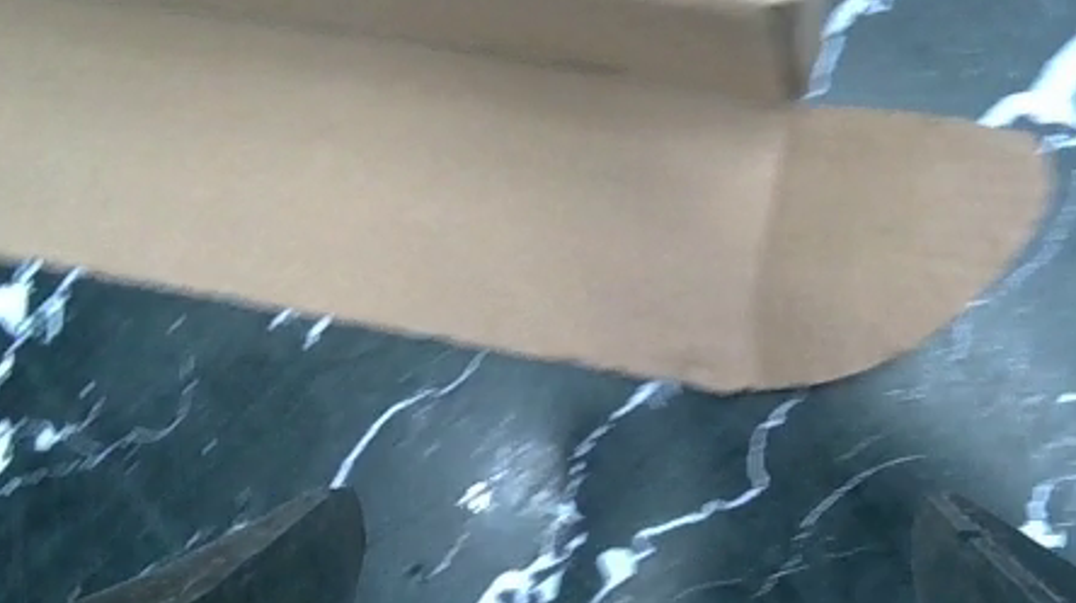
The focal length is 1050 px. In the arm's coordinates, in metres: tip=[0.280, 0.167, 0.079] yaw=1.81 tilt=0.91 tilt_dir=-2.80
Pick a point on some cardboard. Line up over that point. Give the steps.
Cardboard: pixel (352, 59)
Going straight down, the gripper lands at: (683, 486)
Error right in the image: about -0.068 m
Error up in the image: about 0.090 m
Image right, in the arm's axes = (cos(yaw), sin(yaw)) = (cos(1.81), sin(1.81)) = (-0.237, 0.972)
Image up, in the arm's axes = (-sin(yaw), cos(yaw)) = (-0.972, -0.237)
Move = error right * image right + error up * image up = -0.068 * (-0.237, 0.972) + 0.090 * (-0.972, -0.237) = (-0.071, -0.087) m
Goal = tip + move = (0.280, 0.167) + (-0.071, -0.087) = (0.209, 0.080) m
Distance to move = sqrt((-0.071)^2 + (-0.087)^2) = 0.112 m
Lined up before moving (within 0.02 m)? 0.112 >= 0.02, so no
